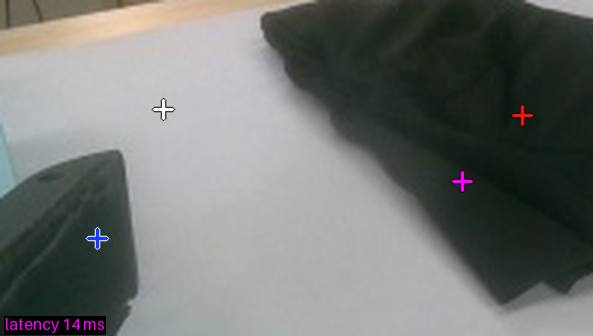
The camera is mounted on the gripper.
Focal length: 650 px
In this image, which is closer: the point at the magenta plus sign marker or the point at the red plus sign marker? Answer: the point at the magenta plus sign marker
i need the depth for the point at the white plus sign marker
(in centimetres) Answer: 35.0 cm
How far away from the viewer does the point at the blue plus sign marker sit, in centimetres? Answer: 8.6 cm
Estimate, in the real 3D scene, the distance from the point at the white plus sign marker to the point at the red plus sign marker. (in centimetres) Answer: 18.5 cm
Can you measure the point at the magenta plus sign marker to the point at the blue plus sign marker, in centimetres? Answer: 19.9 cm
